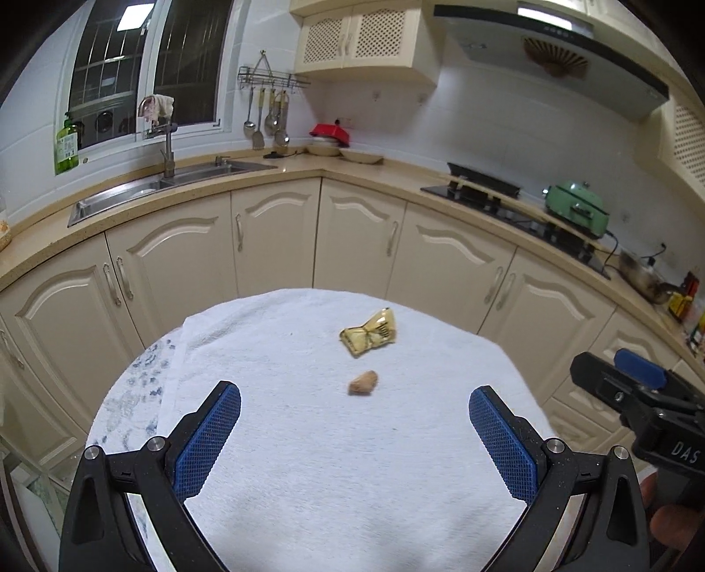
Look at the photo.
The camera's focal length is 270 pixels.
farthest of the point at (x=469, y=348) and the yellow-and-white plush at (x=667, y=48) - not in the image
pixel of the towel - (x=309, y=462)
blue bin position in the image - not visible
